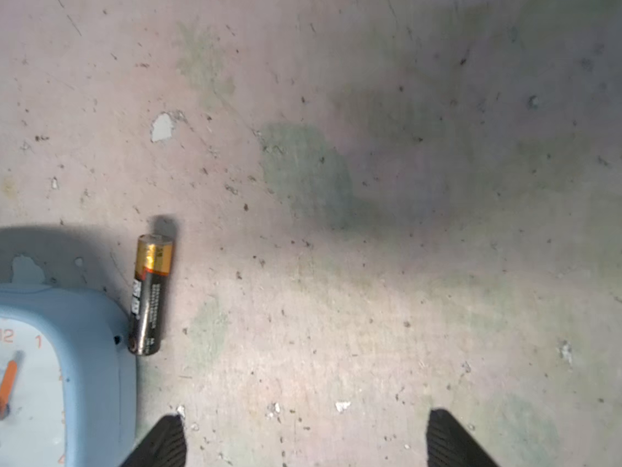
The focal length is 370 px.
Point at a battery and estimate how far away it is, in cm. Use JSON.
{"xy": [153, 246], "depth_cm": 15.7}
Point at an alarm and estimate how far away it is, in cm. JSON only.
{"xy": [12, 363], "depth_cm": 15.3}
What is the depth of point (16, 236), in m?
0.181
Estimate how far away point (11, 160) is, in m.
0.176
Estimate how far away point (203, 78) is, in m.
0.155
